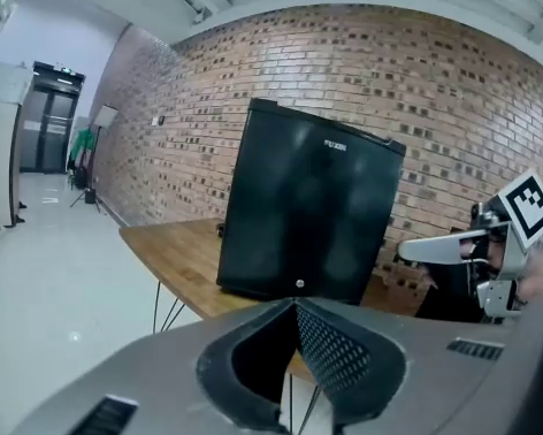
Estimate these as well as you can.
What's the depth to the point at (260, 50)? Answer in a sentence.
In this image, the depth of the point at (260, 50) is roughly 38.2 inches.
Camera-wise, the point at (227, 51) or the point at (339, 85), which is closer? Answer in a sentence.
From the camera's viewpoint, the closer of the point at (227, 51) and the point at (339, 85) is the point at (339, 85).
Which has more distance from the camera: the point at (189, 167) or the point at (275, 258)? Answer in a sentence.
Of the point at (275, 258) and the point at (189, 167), the more remote from the camera is the point at (189, 167).
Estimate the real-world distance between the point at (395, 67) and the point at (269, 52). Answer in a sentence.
The real-world distance between the point at (395, 67) and the point at (269, 52) is approximately 33.5 inches.
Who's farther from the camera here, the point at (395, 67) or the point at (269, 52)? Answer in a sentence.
Of the point at (395, 67) and the point at (269, 52), the one with the larger depth is the point at (269, 52).
